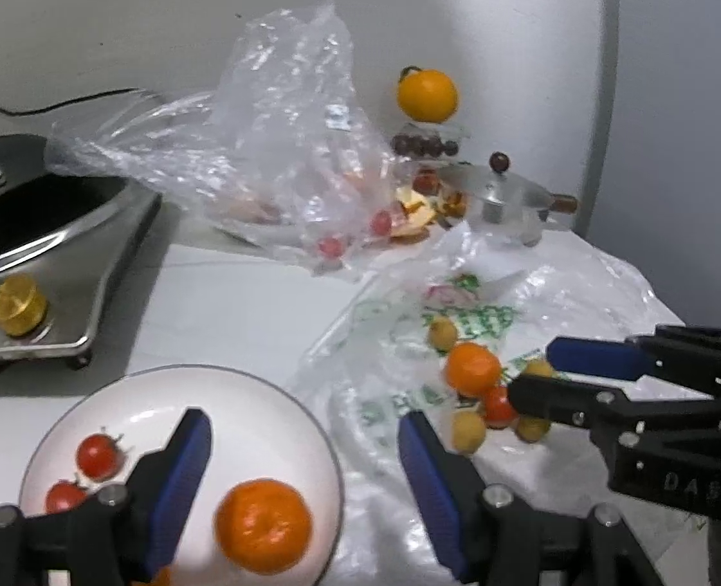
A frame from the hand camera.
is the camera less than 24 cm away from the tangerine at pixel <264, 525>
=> Yes
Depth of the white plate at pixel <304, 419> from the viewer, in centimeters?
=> Somewhere near 20.5 cm.
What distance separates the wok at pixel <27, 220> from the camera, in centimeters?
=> Its depth is about 26.6 cm.
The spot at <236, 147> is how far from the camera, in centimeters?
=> Maybe 33.1 cm.
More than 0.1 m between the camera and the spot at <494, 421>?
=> Yes
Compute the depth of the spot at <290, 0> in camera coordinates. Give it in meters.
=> Somewhere near 0.506 m.
